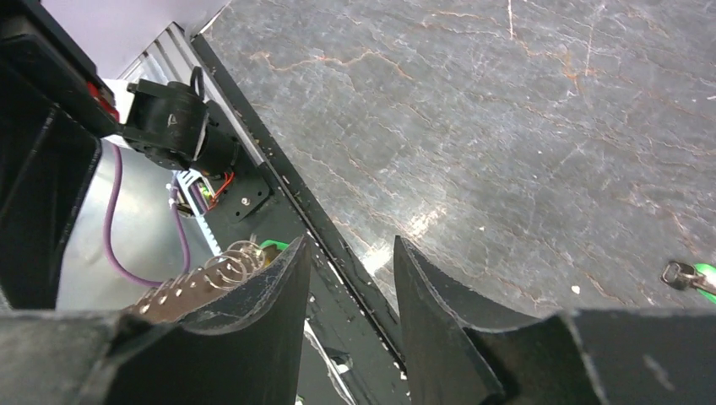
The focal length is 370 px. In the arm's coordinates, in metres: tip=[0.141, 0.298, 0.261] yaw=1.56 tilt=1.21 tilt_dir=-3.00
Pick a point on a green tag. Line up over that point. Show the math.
Green tag: pixel (704, 269)
Spot straight below the gripper: (441, 286)
Gap right in the image: about 0.215 m
Gap up in the image: about 0.006 m
Image right, in the arm's axes = (cos(yaw), sin(yaw)) = (cos(1.56), sin(1.56)) = (0.011, 1.000)
Image up, in the arm's axes = (-sin(yaw), cos(yaw)) = (-1.000, 0.011)
Move = gap right * image right + gap up * image up = 0.215 * (0.011, 1.000) + 0.006 * (-1.000, 0.011) = (-0.004, 0.215) m
New position = tip + move = (0.141, 0.298) + (-0.004, 0.215) = (0.137, 0.513) m
Distance to move = sqrt((-0.004)^2 + 0.215^2) = 0.215 m
Lined up already (within 0.02 m)? 0.215 >= 0.02, so no
